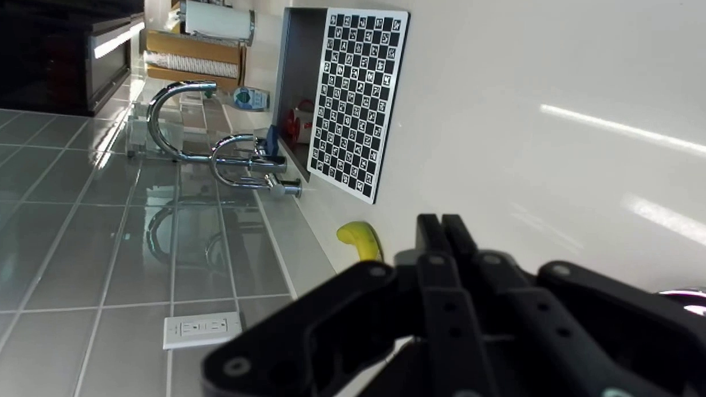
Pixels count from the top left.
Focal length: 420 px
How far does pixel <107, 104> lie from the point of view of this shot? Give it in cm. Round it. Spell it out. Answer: one hundred ninety-eight centimetres
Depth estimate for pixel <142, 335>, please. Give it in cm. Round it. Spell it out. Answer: sixty-four centimetres
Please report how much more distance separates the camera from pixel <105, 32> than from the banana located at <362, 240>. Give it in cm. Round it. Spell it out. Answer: one hundred eleven centimetres
